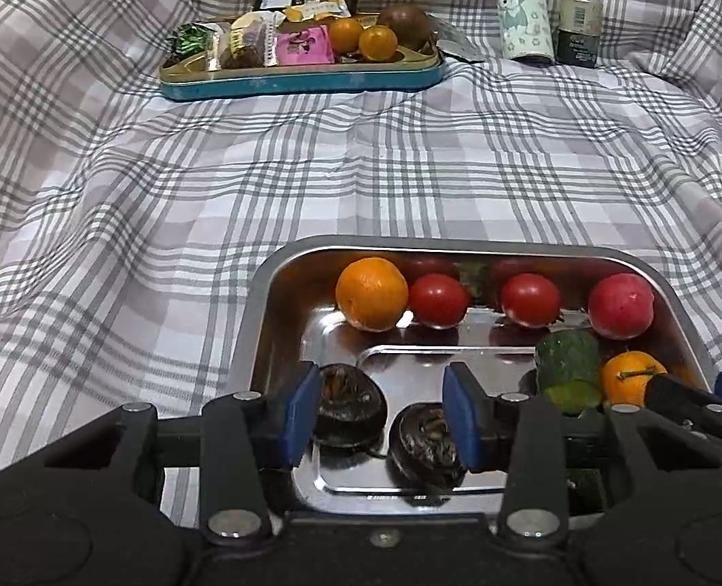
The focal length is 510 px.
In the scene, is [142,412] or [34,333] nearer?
[142,412]

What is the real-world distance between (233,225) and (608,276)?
9.75 inches

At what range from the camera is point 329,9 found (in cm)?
56.7

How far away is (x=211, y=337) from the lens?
10.65 inches

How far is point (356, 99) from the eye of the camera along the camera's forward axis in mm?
461

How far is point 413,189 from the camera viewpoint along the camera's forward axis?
0.37m

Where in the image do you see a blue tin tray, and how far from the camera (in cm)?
(299, 78), 47.1 cm

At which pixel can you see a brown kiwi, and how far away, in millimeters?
(405, 19), 486 millimeters

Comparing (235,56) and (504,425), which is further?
(235,56)

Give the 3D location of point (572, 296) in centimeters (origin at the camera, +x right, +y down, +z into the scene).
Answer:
(13.5, 0.4, 30.4)

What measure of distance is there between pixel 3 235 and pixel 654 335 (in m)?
0.50

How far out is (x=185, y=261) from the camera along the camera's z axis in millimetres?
311

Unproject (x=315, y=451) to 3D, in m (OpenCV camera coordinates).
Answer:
(-0.023, 0.079, 0.241)

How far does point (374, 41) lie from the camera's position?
0.45m

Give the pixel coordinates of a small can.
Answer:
(579, 30)

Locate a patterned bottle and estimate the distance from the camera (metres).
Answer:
(522, 1), 0.522 metres

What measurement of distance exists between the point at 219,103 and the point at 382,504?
1.355ft

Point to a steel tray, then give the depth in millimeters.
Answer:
(272,288), 278 millimeters

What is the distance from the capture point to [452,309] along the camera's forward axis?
28.3 centimetres

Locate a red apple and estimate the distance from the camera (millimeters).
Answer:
(619, 304), 272 millimeters

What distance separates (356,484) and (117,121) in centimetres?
43.4

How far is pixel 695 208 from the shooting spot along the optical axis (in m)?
0.32

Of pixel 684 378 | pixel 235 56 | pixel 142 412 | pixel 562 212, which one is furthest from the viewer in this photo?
pixel 235 56
